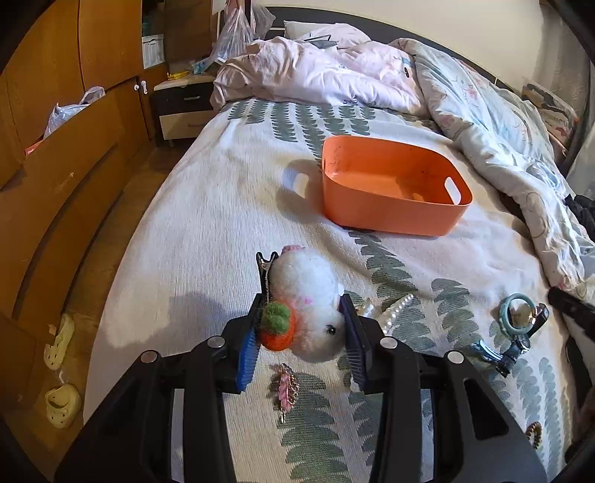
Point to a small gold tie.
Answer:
[534, 433]

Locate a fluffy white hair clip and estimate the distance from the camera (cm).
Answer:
[309,282], 10.1 cm

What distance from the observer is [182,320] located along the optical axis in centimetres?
17.9

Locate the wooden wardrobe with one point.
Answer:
(56,167)

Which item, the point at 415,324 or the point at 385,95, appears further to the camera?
the point at 385,95

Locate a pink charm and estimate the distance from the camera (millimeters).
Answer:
(286, 383), 154 millimeters

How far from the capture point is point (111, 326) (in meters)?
0.171

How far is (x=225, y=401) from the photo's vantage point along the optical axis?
0.139 meters

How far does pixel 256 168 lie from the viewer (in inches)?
12.68

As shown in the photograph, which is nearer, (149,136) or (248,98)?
(248,98)

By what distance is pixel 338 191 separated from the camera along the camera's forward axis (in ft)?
0.780

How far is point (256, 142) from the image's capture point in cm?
38.4

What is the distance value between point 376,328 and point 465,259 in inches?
9.79

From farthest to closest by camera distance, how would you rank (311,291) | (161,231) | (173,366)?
(161,231) → (311,291) → (173,366)

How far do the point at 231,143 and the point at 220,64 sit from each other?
721 millimetres

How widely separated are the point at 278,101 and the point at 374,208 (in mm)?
516

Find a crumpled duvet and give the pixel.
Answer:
(502,149)

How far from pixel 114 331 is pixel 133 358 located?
0.045 metres

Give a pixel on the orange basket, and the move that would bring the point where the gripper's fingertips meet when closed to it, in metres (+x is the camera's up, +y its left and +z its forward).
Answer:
[387, 216], offset (0.064, -0.100, 0.114)

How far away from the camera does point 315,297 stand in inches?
3.91

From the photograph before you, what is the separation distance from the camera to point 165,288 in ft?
0.652

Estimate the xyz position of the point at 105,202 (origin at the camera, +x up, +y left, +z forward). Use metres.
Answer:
(0.160, 0.782, 0.675)

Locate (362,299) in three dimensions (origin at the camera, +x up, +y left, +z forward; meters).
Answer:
(-0.058, -0.063, 0.220)
